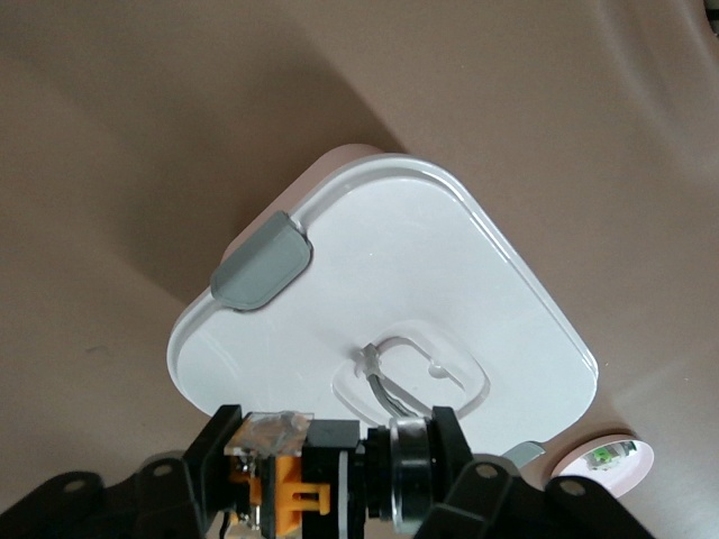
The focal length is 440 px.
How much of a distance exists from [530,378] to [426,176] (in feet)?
0.668

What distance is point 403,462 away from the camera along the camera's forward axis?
126mm

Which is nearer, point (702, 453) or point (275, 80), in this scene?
point (275, 80)

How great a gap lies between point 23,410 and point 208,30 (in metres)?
0.434

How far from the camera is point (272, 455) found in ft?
0.404

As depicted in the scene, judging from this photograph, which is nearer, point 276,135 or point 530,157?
point 276,135

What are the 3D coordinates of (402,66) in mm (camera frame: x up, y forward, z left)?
(172, 358, -33)

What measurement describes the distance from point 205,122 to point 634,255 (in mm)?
487

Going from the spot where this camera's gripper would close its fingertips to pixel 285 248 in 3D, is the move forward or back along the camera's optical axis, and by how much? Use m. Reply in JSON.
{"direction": "forward", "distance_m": 0.086}

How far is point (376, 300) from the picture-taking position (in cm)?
28.4

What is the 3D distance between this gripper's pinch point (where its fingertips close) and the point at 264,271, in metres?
0.121

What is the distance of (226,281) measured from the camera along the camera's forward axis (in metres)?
0.256

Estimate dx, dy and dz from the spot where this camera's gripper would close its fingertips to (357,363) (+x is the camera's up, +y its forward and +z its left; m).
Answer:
(-0.002, 0.149, -0.007)

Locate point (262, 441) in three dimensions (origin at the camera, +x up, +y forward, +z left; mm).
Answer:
(-51, 131, 30)

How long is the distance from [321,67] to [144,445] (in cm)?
47.1

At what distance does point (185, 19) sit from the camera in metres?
0.315

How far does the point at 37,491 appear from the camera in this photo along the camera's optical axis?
10.1cm

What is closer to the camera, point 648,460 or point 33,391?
point 33,391

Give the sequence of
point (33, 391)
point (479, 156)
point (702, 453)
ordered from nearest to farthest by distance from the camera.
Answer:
point (479, 156) < point (33, 391) < point (702, 453)

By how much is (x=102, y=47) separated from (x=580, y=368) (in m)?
0.443

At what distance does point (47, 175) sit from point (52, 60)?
0.089 metres

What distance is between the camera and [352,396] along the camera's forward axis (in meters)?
0.332

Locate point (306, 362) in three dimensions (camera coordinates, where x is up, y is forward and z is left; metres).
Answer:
(-0.061, 0.301, 0.039)

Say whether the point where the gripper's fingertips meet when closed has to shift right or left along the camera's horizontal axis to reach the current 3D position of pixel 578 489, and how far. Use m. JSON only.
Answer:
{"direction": "right", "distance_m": 0.061}

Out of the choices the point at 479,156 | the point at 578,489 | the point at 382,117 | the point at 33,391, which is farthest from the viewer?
the point at 33,391

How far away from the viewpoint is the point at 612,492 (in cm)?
75.8

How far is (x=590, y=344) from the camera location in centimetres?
57.7
